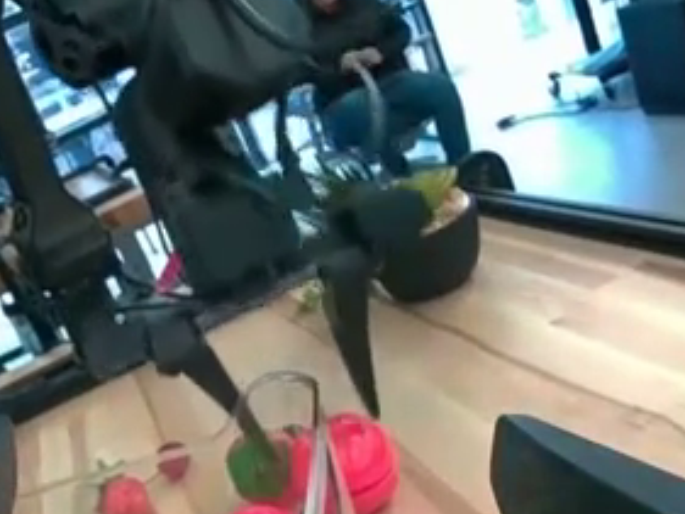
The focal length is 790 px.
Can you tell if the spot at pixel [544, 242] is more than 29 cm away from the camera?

yes

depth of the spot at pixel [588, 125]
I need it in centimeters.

404.2 cm, roughly.

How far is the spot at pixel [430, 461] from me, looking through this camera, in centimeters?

The depth is 43.3 cm.

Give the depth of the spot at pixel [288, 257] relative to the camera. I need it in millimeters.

Maybe 396 mm.

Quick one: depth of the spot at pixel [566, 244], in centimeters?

It's 63.8 cm away.

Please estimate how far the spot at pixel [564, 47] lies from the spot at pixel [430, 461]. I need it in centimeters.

Around 430.3 cm.

